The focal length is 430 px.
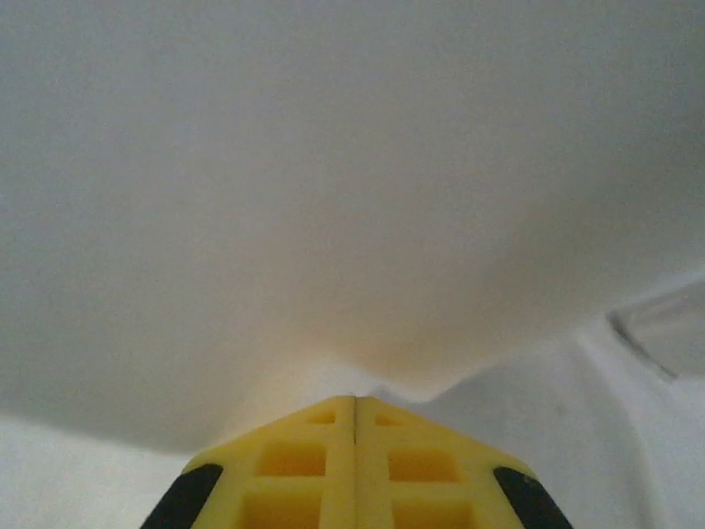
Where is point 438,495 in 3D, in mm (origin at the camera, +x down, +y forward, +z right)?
(31, 59, 12)

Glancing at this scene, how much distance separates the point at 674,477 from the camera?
246 mm

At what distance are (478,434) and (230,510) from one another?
0.665 feet

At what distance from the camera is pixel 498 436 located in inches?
9.15

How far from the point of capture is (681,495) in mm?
239

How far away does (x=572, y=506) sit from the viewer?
217 millimetres

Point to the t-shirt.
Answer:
(331,198)

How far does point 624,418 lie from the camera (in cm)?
26.7

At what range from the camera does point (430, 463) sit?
0.072m

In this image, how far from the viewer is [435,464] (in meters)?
0.071

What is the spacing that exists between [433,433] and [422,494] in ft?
0.053

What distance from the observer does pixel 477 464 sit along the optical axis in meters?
0.065

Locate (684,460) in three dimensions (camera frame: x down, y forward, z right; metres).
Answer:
(0.116, 0.255, 0.199)

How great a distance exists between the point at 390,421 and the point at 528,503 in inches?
1.14
